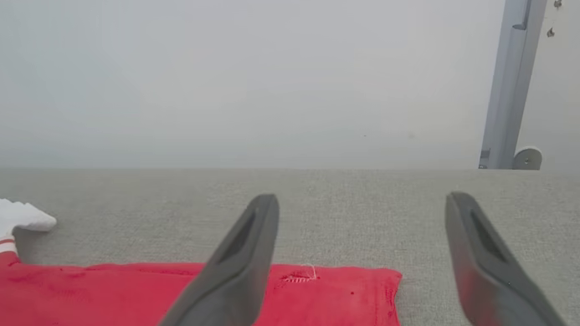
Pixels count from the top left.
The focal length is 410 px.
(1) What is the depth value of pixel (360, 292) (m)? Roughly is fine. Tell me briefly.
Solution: Pixel (360, 292) has a depth from the camera of 0.28 metres.
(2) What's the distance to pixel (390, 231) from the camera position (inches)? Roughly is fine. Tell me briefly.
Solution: Measured from the camera, pixel (390, 231) is 13 inches away.
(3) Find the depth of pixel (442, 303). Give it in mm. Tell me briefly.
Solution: The camera is separated from pixel (442, 303) by 262 millimetres.
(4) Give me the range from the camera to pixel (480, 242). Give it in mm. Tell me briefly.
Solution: Seen from the camera, pixel (480, 242) lies at a depth of 78 millimetres.
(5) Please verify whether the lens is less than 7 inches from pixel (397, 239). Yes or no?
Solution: no
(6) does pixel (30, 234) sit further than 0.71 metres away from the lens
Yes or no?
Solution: no
